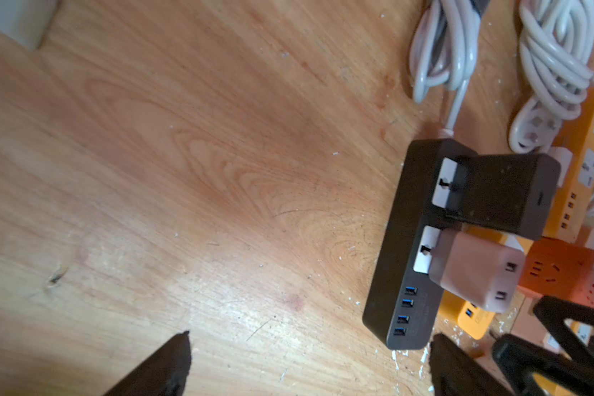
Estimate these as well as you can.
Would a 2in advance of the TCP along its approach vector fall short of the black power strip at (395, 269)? Yes
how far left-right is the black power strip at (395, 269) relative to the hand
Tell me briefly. Around 2.8in right.
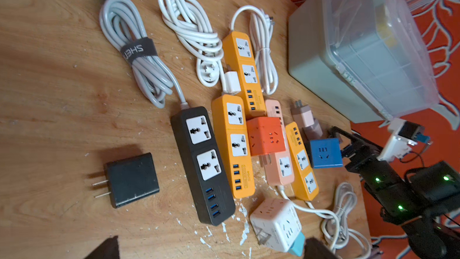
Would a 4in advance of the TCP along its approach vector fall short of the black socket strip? Yes
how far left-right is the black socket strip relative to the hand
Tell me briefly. Around 0.4in left.
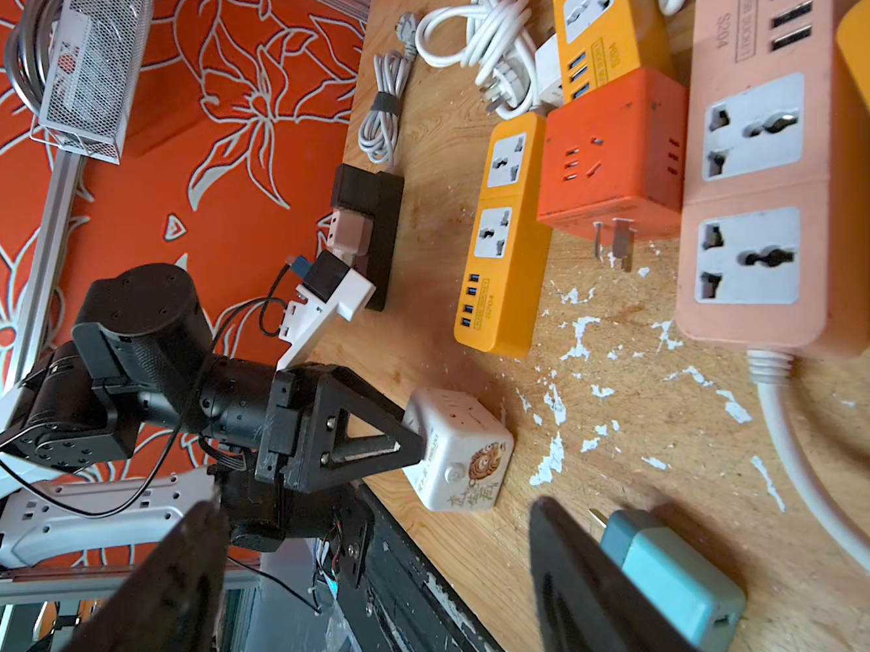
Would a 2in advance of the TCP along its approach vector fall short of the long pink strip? Yes
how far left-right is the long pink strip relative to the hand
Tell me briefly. Around 5.8in right.
